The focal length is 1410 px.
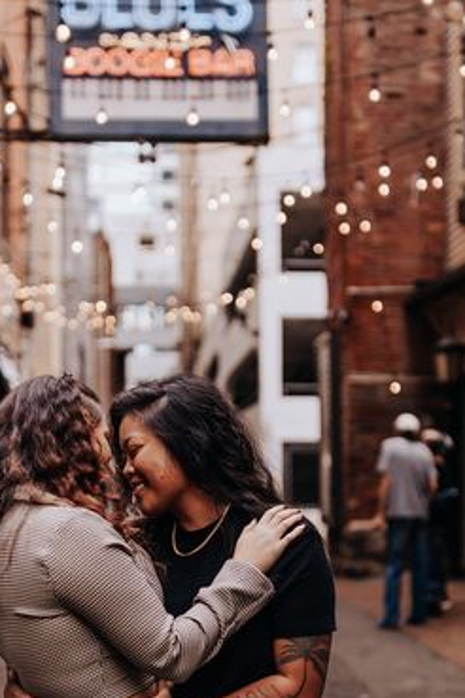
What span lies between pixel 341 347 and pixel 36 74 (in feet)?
60.4

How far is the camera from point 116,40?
1513 cm

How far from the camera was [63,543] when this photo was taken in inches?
98.9

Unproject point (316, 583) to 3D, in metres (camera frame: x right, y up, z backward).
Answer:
(0.16, -0.45, -2.69)

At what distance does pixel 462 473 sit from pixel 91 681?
1857 cm

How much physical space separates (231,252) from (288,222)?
11.0 m

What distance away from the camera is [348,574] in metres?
21.6

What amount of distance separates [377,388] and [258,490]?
1923 centimetres

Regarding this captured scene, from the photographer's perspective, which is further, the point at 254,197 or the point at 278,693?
the point at 254,197

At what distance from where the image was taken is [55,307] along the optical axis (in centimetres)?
4381

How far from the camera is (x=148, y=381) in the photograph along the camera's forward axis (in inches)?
111

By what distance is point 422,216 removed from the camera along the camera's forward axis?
22.2 meters

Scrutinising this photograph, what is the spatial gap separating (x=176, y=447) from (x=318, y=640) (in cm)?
46

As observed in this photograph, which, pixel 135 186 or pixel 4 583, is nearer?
pixel 4 583

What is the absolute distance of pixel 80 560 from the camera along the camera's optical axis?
2.50m

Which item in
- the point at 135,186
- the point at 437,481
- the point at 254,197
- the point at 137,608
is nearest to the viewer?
the point at 137,608

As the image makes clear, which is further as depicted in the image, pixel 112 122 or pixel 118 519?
pixel 112 122

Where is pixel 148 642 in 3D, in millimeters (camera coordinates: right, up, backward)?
(-149, -514, -2460)

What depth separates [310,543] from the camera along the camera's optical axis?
8.85 ft

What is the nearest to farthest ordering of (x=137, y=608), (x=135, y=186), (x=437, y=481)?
(x=137, y=608), (x=437, y=481), (x=135, y=186)

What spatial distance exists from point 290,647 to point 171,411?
507 mm

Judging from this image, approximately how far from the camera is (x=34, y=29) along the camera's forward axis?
33577 millimetres

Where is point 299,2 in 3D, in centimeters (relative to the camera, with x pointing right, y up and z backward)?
(336, 1705, -7170)
